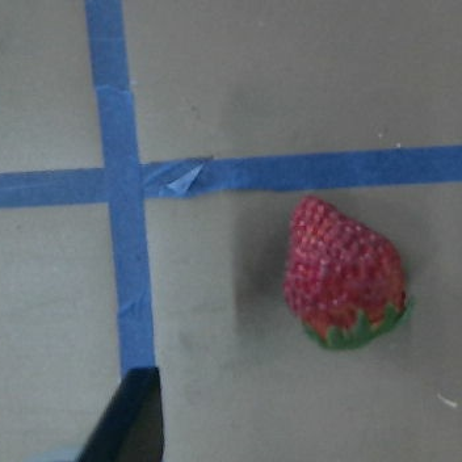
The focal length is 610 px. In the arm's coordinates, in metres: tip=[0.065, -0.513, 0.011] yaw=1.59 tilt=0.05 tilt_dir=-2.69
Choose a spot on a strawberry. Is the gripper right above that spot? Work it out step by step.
Strawberry: pixel (343, 282)
Going straight down, the gripper lands at: (341, 358)
Offset right in the image: about 0.001 m
Offset up in the image: about 0.028 m
Image right, in the arm's axes = (cos(yaw), sin(yaw)) = (cos(1.59), sin(1.59)) = (-0.019, 1.000)
Image up, in the arm's axes = (-sin(yaw), cos(yaw)) = (-1.000, -0.019)
Move = offset right * image right + offset up * image up = 0.001 * (-0.019, 1.000) + 0.028 * (-1.000, -0.019) = (-0.028, 0.000) m
New position = tip + move = (0.065, -0.513) + (-0.028, 0.000) = (0.037, -0.513) m
Distance to move = sqrt((-0.028)^2 + 0.000^2) = 0.028 m
Lined up (within 0.02 m)? 0.028 >= 0.02, so no
